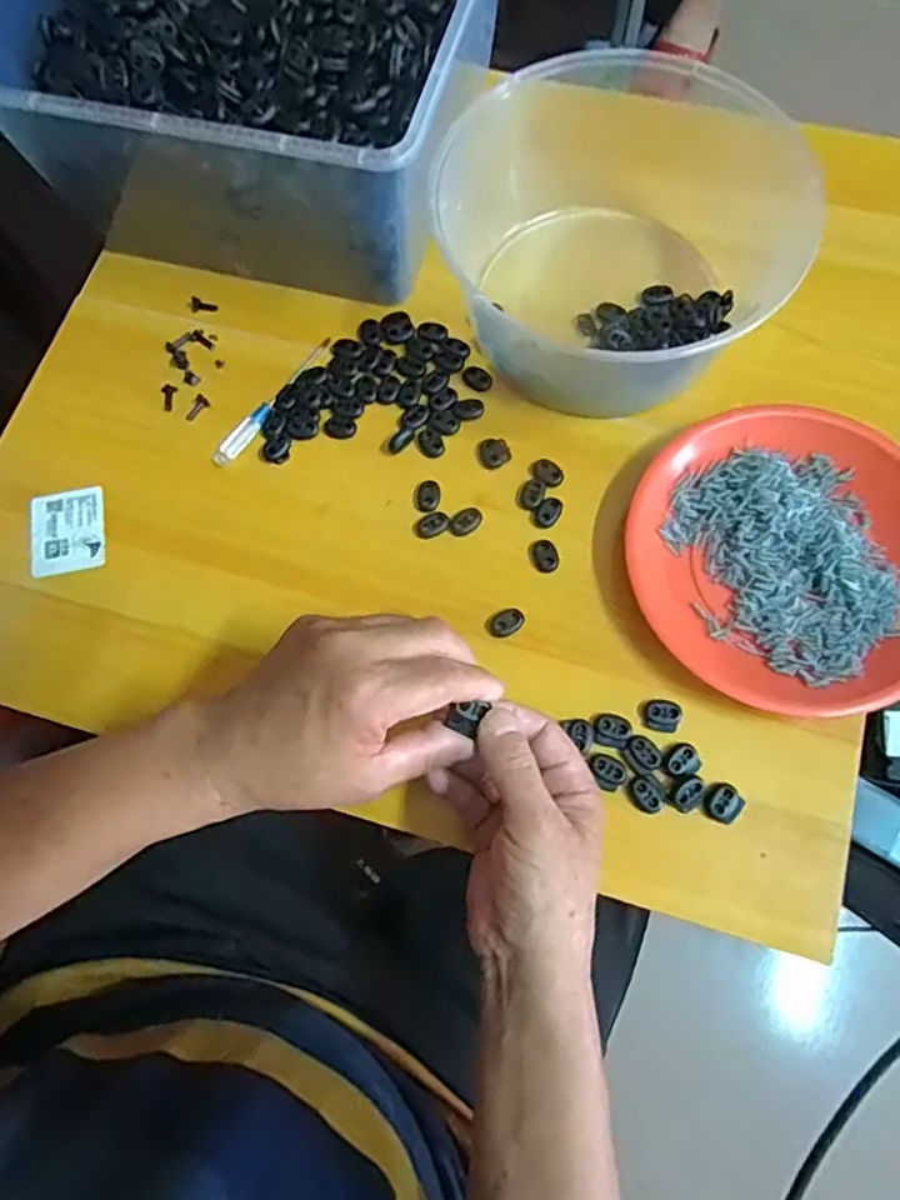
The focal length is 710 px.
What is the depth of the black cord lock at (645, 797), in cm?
40.2
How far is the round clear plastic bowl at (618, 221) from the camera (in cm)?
47.2
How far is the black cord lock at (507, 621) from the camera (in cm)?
44.0
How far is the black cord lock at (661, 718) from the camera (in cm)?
41.7
